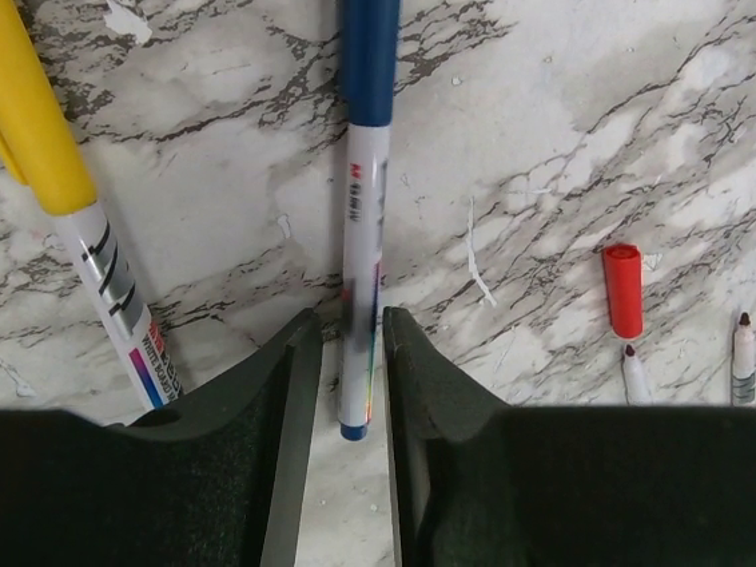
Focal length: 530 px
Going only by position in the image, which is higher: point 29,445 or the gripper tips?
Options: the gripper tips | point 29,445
the gripper tips

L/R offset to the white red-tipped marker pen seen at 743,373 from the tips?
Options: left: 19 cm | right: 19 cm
right: 19 cm

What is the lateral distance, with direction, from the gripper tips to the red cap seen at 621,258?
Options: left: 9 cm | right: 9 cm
right: 9 cm

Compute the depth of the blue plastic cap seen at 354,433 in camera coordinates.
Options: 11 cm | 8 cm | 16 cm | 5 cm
16 cm

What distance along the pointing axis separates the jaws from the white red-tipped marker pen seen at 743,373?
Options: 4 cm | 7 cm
4 cm

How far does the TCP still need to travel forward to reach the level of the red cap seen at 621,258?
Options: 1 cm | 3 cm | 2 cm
3 cm

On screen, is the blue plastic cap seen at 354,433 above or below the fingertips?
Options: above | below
below

